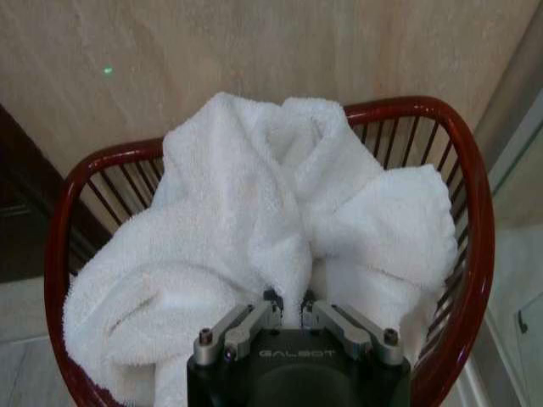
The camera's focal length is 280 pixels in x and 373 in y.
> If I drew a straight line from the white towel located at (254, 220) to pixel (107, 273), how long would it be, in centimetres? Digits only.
11.7
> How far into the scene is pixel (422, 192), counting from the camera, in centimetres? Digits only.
22.6
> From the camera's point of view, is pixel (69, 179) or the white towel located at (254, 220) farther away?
pixel (69, 179)
